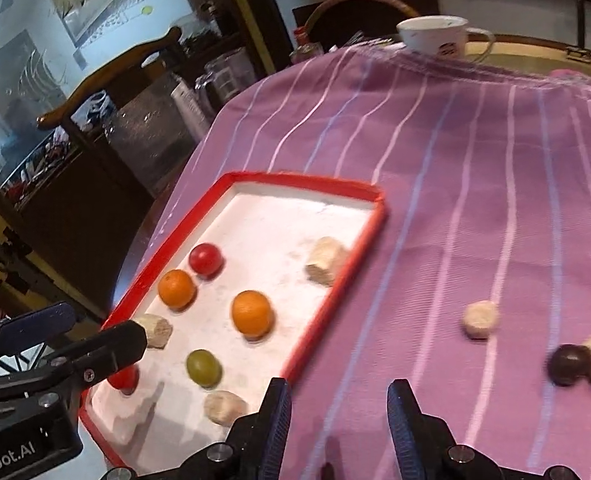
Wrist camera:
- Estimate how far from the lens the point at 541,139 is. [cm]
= 29.6
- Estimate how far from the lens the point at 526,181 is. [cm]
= 26.3
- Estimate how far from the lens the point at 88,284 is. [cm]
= 113.1
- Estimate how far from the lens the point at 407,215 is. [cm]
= 28.2
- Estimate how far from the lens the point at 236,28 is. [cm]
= 139.2
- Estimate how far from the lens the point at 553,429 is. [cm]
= 13.1
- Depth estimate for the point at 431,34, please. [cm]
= 38.3
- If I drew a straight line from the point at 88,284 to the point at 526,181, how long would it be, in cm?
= 134.3
